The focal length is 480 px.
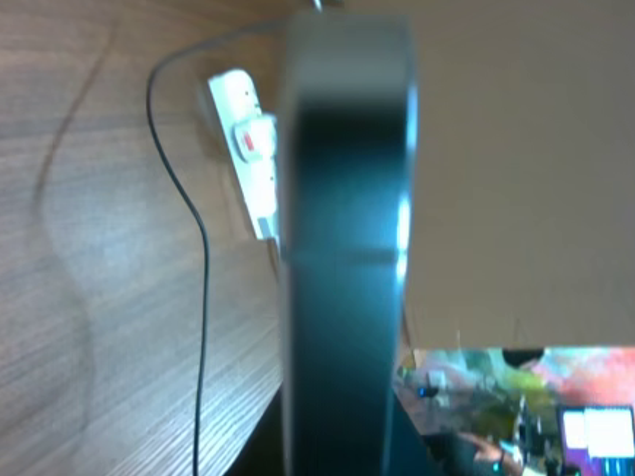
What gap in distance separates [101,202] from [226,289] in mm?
179

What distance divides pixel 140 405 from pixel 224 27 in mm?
440

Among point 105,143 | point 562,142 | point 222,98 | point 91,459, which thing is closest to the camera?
point 91,459

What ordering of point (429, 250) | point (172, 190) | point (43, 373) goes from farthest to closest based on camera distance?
point (429, 250) → point (172, 190) → point (43, 373)

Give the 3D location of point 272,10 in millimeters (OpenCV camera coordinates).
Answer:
(-65, -327, 679)

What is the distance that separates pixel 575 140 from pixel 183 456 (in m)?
0.76

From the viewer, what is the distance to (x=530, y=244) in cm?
87.2

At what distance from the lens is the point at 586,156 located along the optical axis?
2.587 ft

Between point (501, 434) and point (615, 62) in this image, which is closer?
point (615, 62)

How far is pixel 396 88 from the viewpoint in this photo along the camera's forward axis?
0.140 feet

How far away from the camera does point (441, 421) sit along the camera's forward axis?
2.66 m

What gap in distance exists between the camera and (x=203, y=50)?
0.55 metres

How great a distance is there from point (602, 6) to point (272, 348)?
717 mm

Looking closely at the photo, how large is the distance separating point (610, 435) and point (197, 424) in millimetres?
2451

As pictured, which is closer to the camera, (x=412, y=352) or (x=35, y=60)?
(x=35, y=60)

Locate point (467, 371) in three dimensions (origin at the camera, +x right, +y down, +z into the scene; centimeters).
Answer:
(81.2, 72.2, 253.2)

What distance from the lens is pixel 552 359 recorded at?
2.38 meters

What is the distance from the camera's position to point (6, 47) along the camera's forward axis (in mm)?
360

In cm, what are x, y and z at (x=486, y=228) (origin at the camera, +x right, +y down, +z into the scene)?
(32.5, -1.8, 89.8)

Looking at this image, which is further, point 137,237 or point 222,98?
point 222,98

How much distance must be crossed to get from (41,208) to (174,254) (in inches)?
5.43

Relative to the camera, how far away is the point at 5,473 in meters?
0.34

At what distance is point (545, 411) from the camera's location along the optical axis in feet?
7.71
